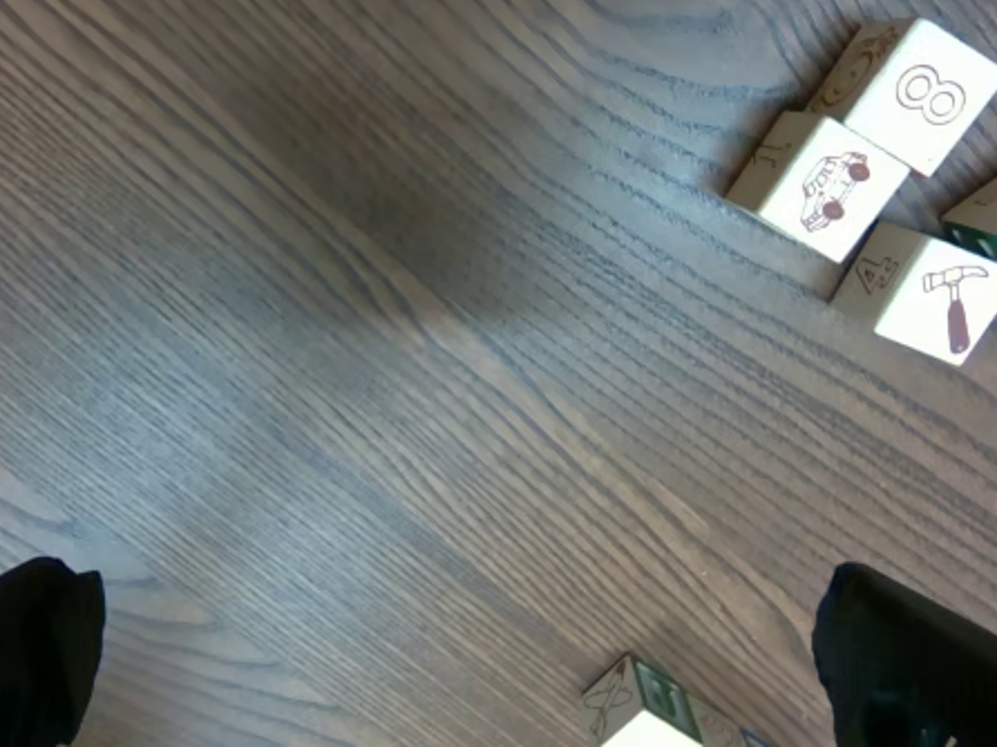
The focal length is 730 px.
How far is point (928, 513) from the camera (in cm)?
26.6
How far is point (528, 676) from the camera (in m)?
0.297
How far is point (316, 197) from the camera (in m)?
0.234
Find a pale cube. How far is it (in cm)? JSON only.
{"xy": [910, 83], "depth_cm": 18.8}
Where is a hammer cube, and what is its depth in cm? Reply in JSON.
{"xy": [926, 289], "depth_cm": 20.7}
